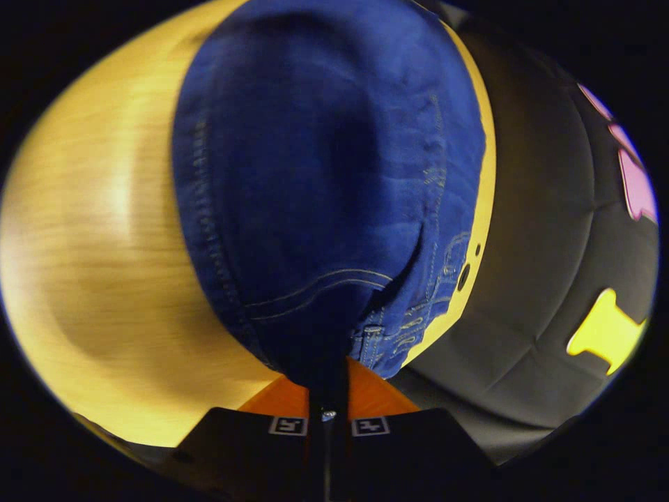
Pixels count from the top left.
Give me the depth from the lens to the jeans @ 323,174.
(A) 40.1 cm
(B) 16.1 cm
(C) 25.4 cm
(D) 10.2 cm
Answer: (D) 10.2 cm
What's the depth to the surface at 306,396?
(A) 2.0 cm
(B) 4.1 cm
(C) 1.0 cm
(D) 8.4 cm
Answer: (D) 8.4 cm
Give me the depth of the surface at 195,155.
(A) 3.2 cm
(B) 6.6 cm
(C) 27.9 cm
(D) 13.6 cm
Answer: (B) 6.6 cm
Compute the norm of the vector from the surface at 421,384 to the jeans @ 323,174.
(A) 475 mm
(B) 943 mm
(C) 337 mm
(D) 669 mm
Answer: (D) 669 mm
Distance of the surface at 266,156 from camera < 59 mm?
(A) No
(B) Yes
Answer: (A) No
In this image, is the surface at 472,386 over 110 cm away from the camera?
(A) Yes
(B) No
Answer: (B) No
